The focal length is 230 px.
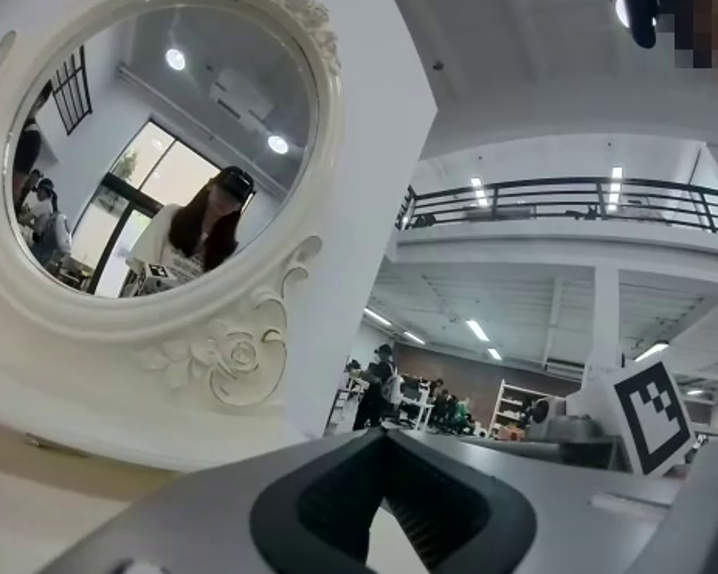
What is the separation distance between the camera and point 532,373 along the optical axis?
4.097 m

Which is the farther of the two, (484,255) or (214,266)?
(484,255)

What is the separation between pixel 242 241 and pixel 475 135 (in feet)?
16.399

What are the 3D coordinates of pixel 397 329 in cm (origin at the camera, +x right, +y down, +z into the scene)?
(77.7, 85.6, 460.1)

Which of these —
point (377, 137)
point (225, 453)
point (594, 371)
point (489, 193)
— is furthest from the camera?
point (489, 193)

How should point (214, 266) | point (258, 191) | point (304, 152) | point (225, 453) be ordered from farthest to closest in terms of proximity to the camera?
point (304, 152) > point (258, 191) > point (214, 266) > point (225, 453)

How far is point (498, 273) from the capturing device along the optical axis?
261.1 centimetres

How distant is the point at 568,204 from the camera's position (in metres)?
2.444

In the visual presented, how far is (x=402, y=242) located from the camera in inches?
126.60

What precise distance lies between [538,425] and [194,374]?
391 mm

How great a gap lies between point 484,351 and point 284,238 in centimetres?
510.4

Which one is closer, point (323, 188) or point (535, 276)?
point (323, 188)

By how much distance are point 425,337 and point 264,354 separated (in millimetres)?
4695

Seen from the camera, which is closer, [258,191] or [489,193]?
[258,191]

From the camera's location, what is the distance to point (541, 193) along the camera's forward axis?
2671 mm

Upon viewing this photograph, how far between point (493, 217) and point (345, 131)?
9.732 ft

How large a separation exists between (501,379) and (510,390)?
344 millimetres

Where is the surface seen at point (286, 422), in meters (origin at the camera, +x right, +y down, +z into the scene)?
(-0.135, 0.237, 0.369)

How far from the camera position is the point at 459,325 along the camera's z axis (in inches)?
167.55

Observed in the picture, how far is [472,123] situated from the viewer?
3.649 meters

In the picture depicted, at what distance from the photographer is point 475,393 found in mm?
4569

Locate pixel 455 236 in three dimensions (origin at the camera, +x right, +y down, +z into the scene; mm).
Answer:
(1145, -632, 2684)

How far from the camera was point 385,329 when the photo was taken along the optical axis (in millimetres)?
4673
